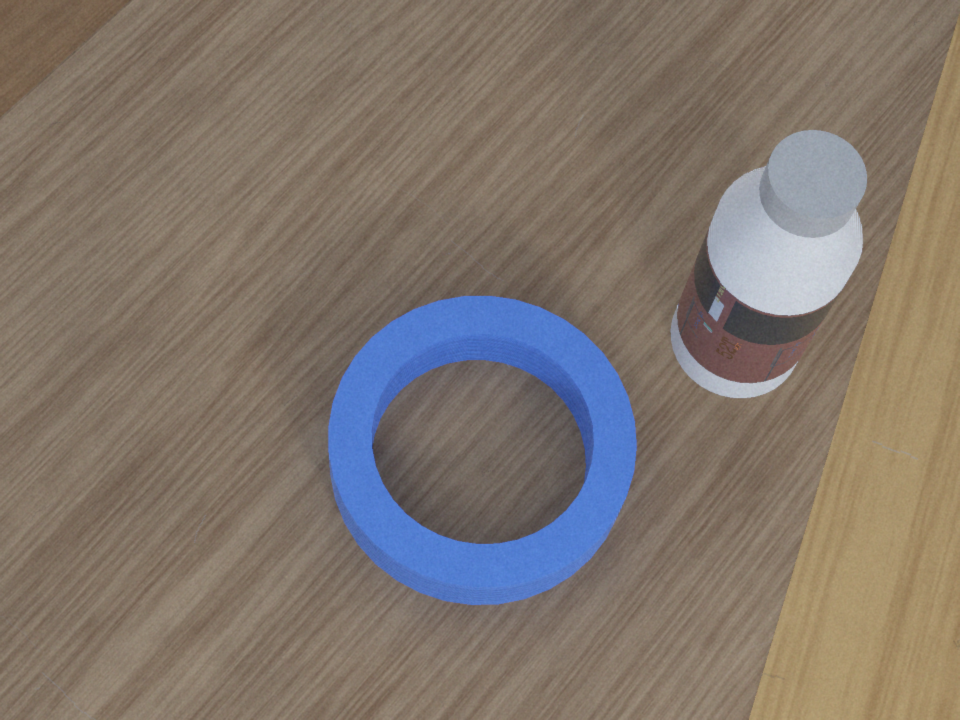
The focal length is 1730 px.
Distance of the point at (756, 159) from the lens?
66.4 cm

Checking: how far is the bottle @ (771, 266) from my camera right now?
53.8 cm

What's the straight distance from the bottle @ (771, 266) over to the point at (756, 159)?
13.6 cm

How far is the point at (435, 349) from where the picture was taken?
60.7 cm

